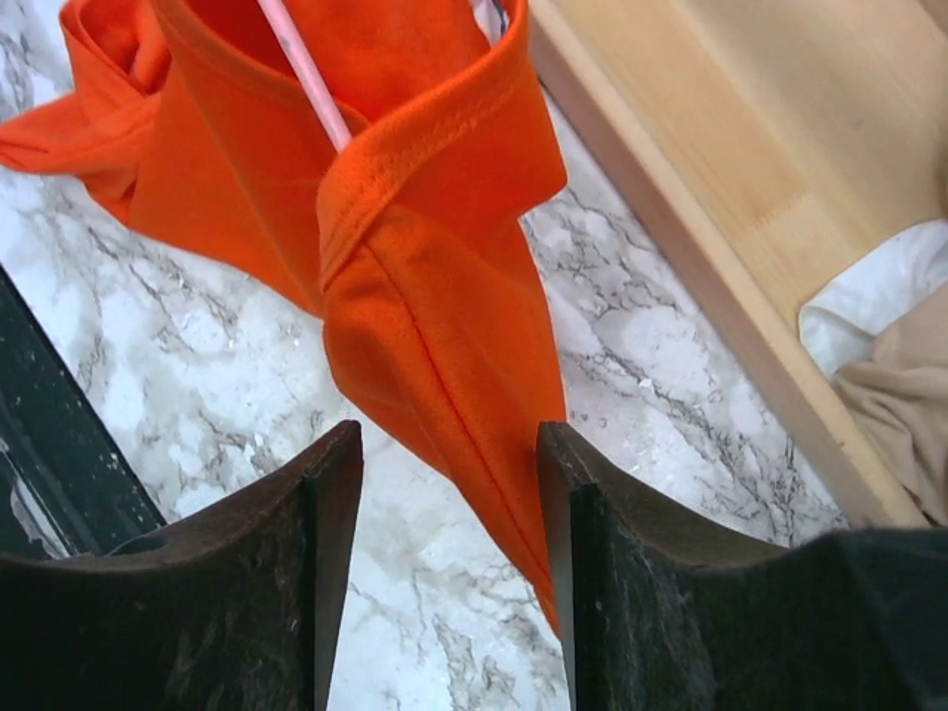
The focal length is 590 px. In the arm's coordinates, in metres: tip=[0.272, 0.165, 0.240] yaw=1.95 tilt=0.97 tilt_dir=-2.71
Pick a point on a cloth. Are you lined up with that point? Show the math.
Cloth: pixel (430, 363)
Going straight down, the gripper lands at: (450, 429)
Offset right in the picture ≈ -0.003 m
Offset up in the picture ≈ 0.016 m
Picture right, in the arm's axes = (cos(yaw), sin(yaw)) = (cos(1.95), sin(1.95)) = (-0.370, 0.929)
Picture up, in the arm's axes = (-sin(yaw), cos(yaw)) = (-0.929, -0.370)
Move = offset right × picture right + offset up × picture up = -0.003 × (-0.370, 0.929) + 0.016 × (-0.929, -0.370) = (-0.014, -0.009) m
New position = tip + move = (0.272, 0.165) + (-0.014, -0.009) = (0.258, 0.156) m
Length of the move = √((-0.014)² + (-0.009)²) = 0.017 m
Lined up (within 0.02 m)? 0.017 < 0.02, so yes
